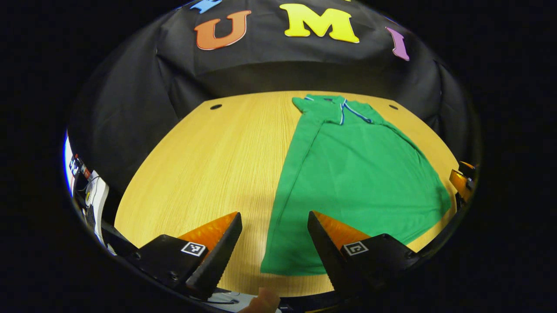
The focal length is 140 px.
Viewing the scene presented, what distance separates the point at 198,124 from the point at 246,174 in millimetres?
309

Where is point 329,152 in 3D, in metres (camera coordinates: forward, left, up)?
(0.241, -0.096, 0.015)

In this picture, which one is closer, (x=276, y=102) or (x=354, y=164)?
(x=354, y=164)

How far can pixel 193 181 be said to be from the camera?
0.731 feet

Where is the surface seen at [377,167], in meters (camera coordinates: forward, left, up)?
(0.203, -0.179, -0.015)

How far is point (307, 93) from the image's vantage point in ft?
1.730

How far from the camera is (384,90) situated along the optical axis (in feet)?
1.507

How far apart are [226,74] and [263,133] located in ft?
1.572

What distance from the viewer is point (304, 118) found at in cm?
33.2

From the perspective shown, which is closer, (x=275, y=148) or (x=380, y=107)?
(x=275, y=148)

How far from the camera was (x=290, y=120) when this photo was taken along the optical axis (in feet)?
1.118

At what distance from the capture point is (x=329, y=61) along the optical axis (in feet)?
1.420

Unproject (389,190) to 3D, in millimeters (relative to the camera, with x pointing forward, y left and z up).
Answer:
(166, -183, -55)

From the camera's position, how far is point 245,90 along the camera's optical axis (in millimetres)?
586

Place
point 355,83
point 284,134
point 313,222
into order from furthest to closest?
point 355,83, point 284,134, point 313,222

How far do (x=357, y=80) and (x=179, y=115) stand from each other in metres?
0.997

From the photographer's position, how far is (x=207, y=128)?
362 millimetres

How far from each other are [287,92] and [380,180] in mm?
524

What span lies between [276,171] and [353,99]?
0.502m

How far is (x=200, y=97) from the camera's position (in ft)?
1.959

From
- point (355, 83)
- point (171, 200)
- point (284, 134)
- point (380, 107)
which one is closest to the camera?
point (171, 200)

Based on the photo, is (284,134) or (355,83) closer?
(284,134)

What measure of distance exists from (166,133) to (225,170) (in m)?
0.671
